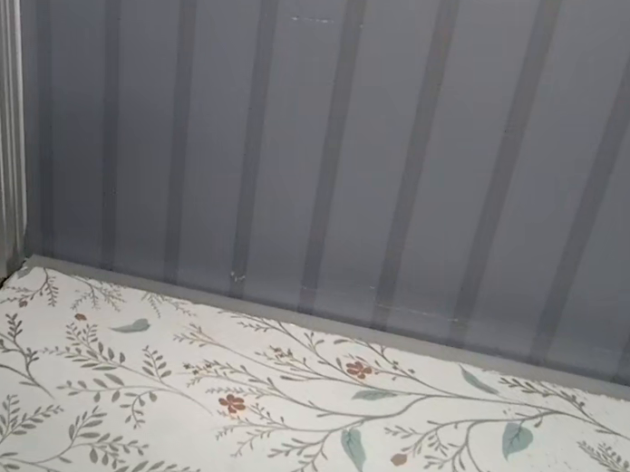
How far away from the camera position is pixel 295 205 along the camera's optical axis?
0.45 meters

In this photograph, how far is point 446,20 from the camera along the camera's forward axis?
397 millimetres

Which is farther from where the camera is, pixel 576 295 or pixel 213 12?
pixel 576 295

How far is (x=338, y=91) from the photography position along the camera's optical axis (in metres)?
0.42

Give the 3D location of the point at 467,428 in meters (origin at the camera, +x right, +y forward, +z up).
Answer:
(0.084, 0.395, -0.105)

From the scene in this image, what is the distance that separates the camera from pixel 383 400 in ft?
1.32

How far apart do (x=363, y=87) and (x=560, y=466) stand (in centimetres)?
23.5

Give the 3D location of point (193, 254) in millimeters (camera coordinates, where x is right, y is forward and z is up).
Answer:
(-98, 477, -13)

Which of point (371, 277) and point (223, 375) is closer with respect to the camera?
point (223, 375)

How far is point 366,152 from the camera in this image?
1.423ft

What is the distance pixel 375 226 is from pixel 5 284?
11.09 inches

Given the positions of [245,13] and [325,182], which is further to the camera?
[325,182]

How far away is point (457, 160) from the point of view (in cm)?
43.4

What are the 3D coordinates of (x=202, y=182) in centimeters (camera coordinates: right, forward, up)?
(-8.6, 44.9, 3.8)

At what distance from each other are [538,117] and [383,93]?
0.10 metres

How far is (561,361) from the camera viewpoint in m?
0.50

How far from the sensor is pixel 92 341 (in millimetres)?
393

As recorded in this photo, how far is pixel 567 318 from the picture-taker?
1.583 ft

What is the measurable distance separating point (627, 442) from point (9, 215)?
440 mm

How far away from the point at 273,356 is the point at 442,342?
0.14 meters

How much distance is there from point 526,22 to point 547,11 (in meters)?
0.01
